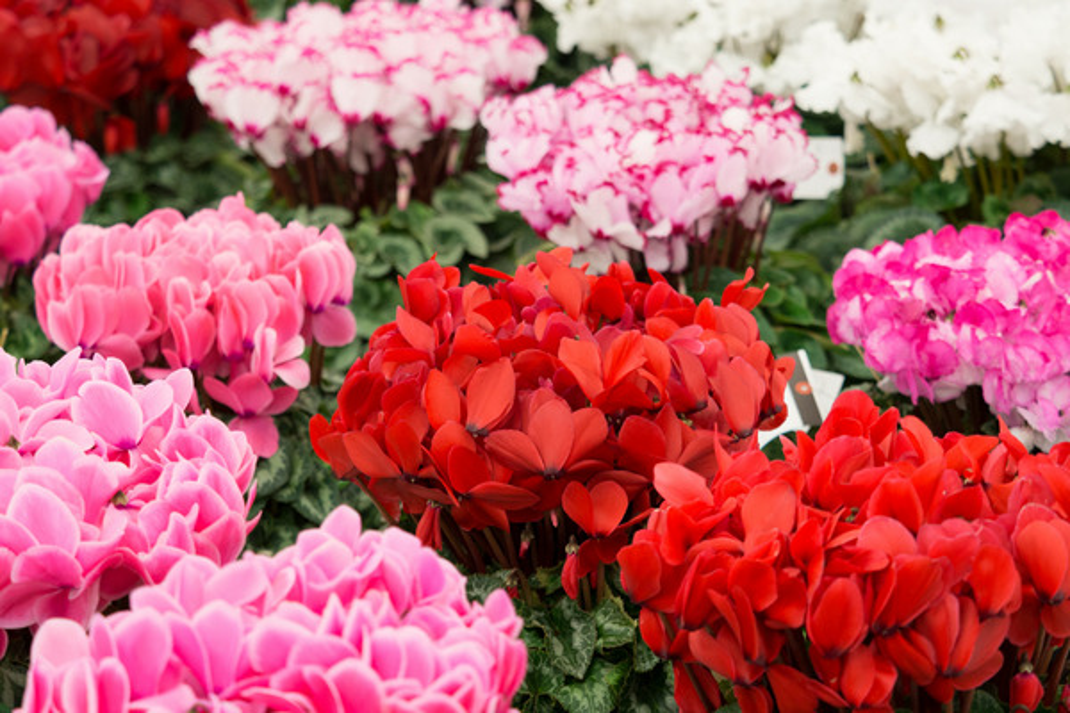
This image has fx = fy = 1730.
- real length of the cluster of red flowers at 548,405?
- Somewhere around 8.9 in.
- How long is the cluster of pink flowers at 642,161 physically?
- I make the cluster of pink flowers at 642,161 about 7.8 in.
